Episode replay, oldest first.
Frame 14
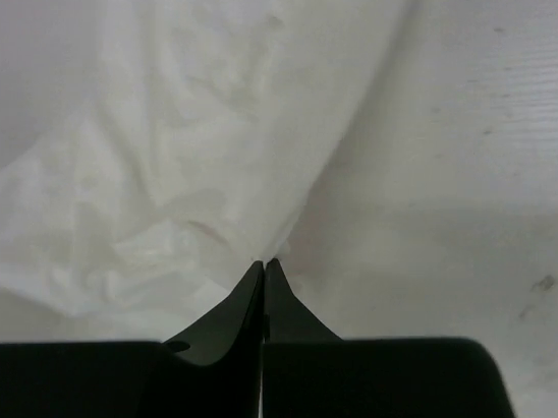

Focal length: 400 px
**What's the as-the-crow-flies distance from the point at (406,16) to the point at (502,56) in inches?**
Straight-line distance, the point at (406,16) to the point at (502,56): 1.9in.

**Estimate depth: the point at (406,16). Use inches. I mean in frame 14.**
The depth of the point at (406,16) is 7.7in.

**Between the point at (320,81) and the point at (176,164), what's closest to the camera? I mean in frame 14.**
Of the point at (320,81) and the point at (176,164), nearest the camera position is the point at (320,81).

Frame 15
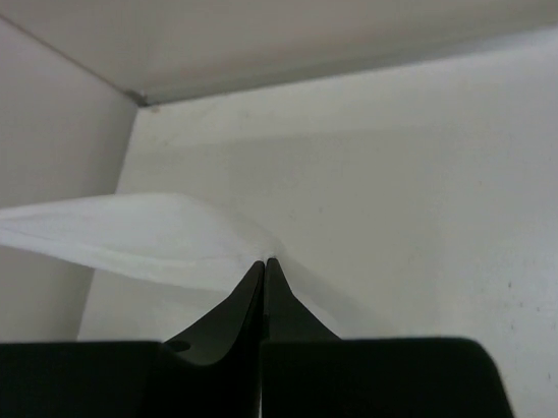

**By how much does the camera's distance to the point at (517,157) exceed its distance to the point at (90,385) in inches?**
The distance from the camera to the point at (517,157) minus the distance to the point at (90,385) comes out to 15.3in.

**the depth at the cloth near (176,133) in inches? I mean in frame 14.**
The distance between the lens and the cloth near (176,133) is 10.8in.

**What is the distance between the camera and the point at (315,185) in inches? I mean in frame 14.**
Along the camera's viewing axis, the point at (315,185) is 9.1in out.

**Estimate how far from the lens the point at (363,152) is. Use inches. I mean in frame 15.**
The scene depth at the point at (363,152) is 20.5in.

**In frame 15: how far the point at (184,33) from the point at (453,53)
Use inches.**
Measured point to point, the point at (184,33) and the point at (453,53) are 14.8in apart.

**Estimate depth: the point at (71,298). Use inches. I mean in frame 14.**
The camera sees the point at (71,298) at a depth of 12.4in.

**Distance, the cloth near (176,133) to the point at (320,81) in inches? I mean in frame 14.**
Straight-line distance, the cloth near (176,133) to the point at (320,81): 4.2in.

